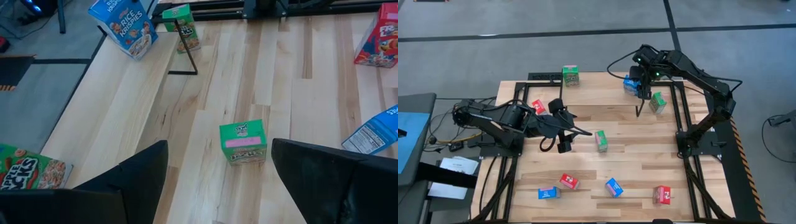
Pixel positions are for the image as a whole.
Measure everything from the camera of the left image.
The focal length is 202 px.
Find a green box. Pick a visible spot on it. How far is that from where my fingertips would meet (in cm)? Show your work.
Where the fingertips would meet: pixel (219, 149), depth ≈ 11.0 cm
Green box: pixel (243, 142), depth ≈ 31.8 cm
Forward = object depth - fingertip depth = 31.8 - 11.0 = 20.8 cm
Right of the fingertips ≈ 5.7 cm
Down from the fingertips ≈ 2.7 cm
Distance = sqrt(forward^2 + right^2 + down^2) = sqrt(20.8^2 + 5.7^2 + 2.7^2) = 21.7 cm
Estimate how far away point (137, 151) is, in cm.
33.2
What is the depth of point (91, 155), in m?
0.34
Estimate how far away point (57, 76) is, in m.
2.04
